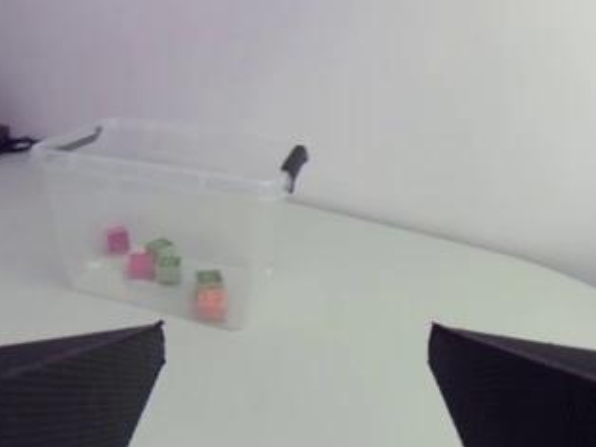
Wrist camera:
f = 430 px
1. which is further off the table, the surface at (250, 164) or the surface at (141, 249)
the surface at (250, 164)
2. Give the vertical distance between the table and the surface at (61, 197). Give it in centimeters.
12.6 centimetres
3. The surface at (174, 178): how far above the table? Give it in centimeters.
17.1 centimetres
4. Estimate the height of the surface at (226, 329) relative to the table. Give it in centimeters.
0.0 centimetres
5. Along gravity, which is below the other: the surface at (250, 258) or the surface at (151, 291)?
the surface at (151, 291)
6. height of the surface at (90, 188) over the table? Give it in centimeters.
14.3 centimetres
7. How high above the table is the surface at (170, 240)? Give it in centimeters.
10.0 centimetres
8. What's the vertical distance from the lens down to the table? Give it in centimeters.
29.9 centimetres
